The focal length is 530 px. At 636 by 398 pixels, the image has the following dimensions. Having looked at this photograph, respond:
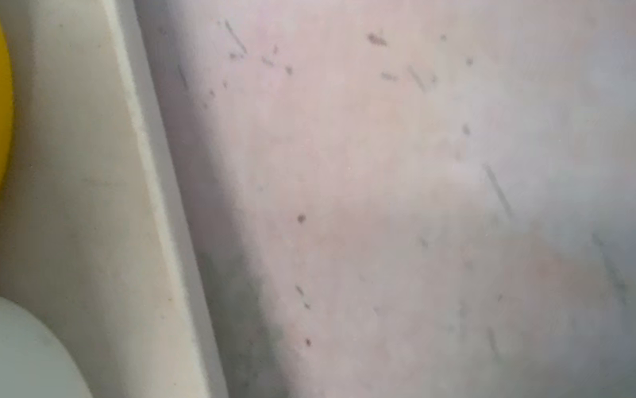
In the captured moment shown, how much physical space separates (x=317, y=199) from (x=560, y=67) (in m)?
0.04

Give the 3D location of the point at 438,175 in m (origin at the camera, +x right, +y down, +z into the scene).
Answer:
(0.020, -0.003, 0.099)

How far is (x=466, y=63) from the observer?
0.333 feet

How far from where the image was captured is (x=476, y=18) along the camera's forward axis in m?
0.10

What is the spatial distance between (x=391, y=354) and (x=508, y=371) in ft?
0.06

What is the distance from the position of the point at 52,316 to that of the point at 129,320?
0.071ft

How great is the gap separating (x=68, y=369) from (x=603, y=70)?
0.359ft

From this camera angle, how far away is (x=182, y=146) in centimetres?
11.6

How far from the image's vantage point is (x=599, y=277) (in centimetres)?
8.9

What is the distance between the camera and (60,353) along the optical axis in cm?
10.7

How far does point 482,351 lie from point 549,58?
0.148 feet

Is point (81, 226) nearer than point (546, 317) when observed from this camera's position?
No

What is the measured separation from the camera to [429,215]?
9.8 centimetres

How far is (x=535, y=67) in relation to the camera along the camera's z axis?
0.322ft

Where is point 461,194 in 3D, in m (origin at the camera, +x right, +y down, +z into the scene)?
(0.024, 0.000, 0.097)

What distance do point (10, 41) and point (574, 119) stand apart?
4.69 inches

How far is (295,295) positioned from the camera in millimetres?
102

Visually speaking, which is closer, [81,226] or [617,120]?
[617,120]

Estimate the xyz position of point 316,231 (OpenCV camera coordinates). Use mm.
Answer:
(-1, 7, 104)

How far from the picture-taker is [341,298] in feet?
0.33
